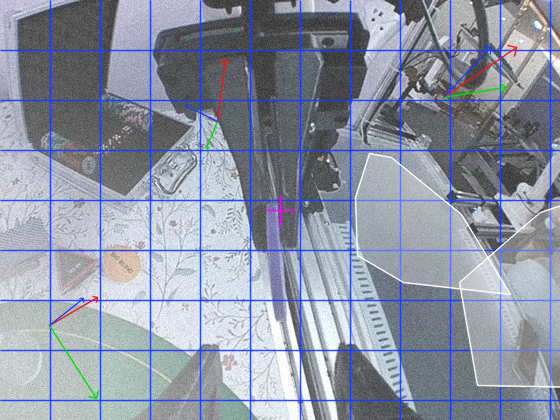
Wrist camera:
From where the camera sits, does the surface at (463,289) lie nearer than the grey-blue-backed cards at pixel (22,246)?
nope
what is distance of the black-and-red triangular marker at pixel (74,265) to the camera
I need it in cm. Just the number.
28.9
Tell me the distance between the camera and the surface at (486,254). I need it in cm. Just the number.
60.6
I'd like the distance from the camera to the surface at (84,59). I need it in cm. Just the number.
38.4
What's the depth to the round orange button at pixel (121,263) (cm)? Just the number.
31.6
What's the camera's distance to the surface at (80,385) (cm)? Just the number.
21.6
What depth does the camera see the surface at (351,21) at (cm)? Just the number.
11.3
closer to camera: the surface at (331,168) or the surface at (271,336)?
surface at (271,336)
